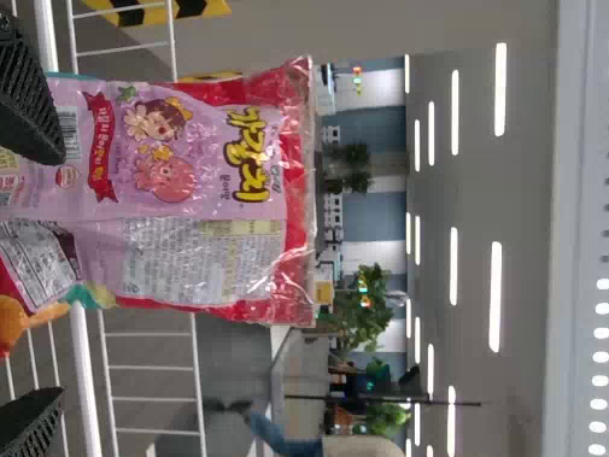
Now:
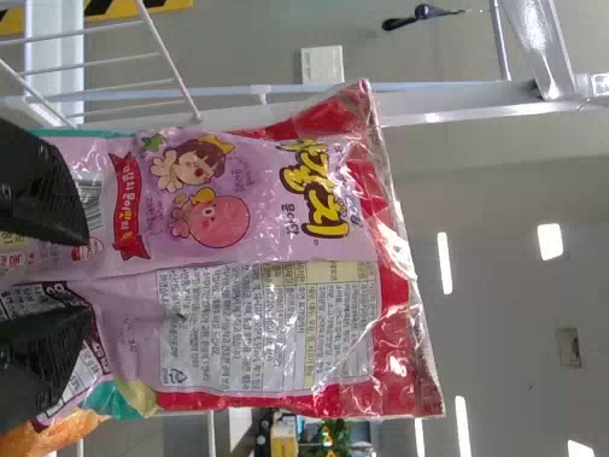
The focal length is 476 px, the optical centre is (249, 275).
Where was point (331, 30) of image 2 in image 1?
out of view
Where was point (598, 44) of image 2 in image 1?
out of view
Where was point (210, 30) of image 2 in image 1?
out of view
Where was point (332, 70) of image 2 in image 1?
out of view
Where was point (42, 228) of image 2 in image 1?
moved
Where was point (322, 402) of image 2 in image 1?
moved
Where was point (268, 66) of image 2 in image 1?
out of view
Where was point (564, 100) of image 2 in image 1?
out of view
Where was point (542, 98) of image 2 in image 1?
out of view
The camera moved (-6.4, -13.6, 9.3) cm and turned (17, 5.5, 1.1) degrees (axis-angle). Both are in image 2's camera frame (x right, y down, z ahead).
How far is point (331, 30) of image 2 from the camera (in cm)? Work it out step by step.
In image 1: out of view, so can't triangulate
Depth by eye: about 136.4 cm
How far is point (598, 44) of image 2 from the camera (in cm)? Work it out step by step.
In image 1: out of view, so can't triangulate
Depth by eye: about 125.9 cm
